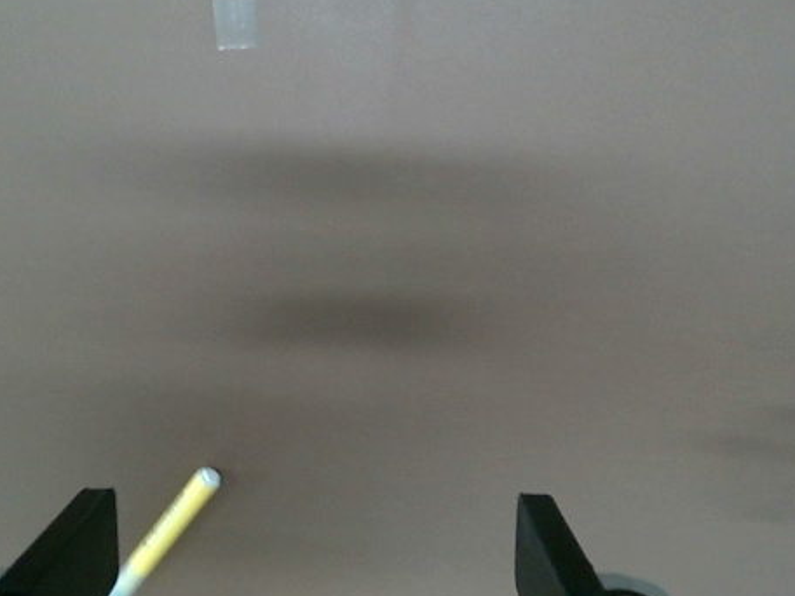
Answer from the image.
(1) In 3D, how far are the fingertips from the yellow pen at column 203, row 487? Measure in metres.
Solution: About 0.331 metres from the yellow pen at column 203, row 487.
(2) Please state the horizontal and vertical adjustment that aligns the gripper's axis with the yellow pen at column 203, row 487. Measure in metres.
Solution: You'd move 0.099 metres to the left and 0.126 metres down.
